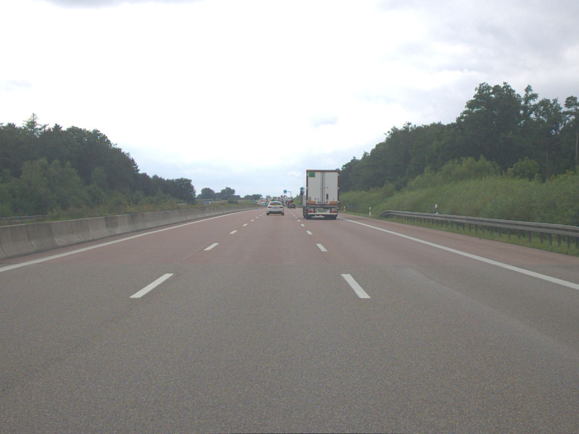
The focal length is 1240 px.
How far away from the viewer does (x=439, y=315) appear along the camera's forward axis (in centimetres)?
1642

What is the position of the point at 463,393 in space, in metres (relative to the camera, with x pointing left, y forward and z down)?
(-1.39, 9.89, 1.40)

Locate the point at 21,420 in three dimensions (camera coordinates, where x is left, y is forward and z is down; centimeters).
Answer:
(186, 861, 140)

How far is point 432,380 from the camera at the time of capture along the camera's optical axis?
34.3 feet

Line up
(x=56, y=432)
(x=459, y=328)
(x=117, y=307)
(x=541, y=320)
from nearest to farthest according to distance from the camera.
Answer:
(x=56, y=432) < (x=459, y=328) < (x=541, y=320) < (x=117, y=307)

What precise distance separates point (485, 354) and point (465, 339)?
1.42m

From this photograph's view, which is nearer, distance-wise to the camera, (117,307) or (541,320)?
(541,320)

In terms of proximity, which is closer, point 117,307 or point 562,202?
point 117,307

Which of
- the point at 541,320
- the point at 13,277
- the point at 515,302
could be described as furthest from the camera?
the point at 13,277

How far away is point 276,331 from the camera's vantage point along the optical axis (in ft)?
46.9

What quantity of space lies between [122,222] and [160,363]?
39.7 metres

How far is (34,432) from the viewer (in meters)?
8.17

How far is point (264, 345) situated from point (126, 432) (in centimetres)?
502

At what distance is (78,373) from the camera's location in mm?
10885

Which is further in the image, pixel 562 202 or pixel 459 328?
pixel 562 202

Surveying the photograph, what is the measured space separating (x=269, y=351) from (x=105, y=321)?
3.61m

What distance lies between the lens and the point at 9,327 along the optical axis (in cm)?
1463

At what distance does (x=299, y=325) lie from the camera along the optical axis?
49.5 ft

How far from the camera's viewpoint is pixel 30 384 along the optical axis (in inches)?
400

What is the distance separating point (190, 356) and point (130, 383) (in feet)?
6.04

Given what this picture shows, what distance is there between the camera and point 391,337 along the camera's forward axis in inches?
542

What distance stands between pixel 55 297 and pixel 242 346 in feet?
22.1

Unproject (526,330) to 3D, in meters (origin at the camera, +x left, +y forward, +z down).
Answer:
(-2.80, 14.62, 1.33)
